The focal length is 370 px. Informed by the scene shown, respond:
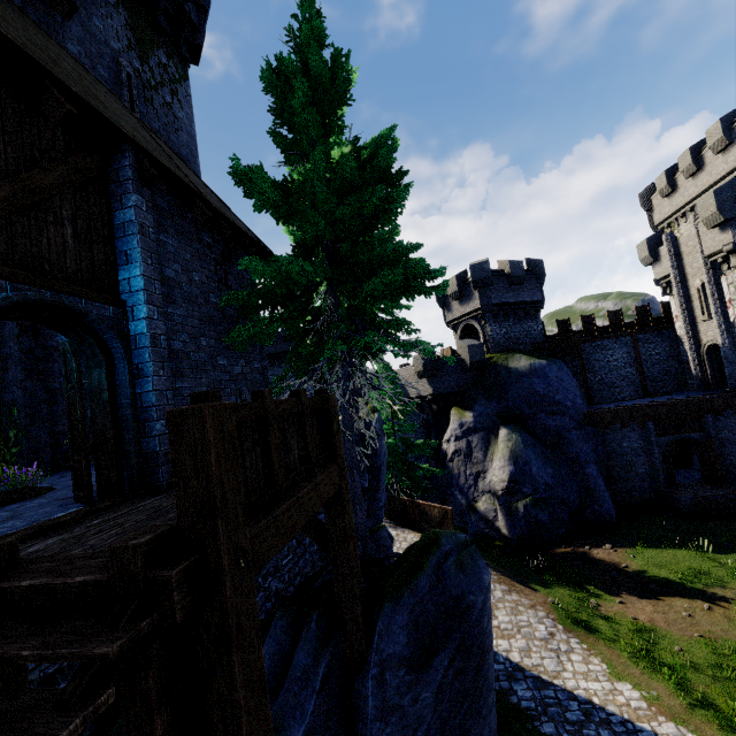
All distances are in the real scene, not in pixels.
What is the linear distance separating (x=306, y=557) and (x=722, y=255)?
27.9m

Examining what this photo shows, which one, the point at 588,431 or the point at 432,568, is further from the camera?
the point at 588,431

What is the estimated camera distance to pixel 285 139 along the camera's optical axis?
9.56 meters

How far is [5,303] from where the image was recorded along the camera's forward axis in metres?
4.23

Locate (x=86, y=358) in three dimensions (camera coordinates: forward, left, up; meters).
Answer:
(5.65, 4.32, 0.15)

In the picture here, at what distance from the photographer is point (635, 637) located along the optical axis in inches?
455

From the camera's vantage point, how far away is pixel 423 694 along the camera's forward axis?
524 centimetres

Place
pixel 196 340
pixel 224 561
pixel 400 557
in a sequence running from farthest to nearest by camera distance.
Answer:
pixel 196 340 > pixel 400 557 > pixel 224 561

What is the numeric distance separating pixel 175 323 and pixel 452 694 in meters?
8.08

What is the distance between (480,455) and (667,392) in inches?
566

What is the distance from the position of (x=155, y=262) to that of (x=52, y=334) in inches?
416

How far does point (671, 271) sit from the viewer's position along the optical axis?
25.9 m

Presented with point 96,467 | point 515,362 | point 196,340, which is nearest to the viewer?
point 96,467

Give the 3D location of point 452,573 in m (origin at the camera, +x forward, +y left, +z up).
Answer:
(6.24, -1.43, -3.48)

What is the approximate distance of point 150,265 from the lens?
6352 millimetres

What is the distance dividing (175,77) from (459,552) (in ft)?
61.9

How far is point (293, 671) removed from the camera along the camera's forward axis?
529 centimetres

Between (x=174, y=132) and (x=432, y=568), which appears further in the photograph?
(x=174, y=132)

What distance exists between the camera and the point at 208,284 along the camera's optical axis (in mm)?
8805

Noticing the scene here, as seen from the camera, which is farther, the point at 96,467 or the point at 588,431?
the point at 588,431

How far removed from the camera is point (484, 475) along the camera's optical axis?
22141 mm

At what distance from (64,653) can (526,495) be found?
21.6m

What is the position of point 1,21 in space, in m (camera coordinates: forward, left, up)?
(4.97, 4.95, 4.69)
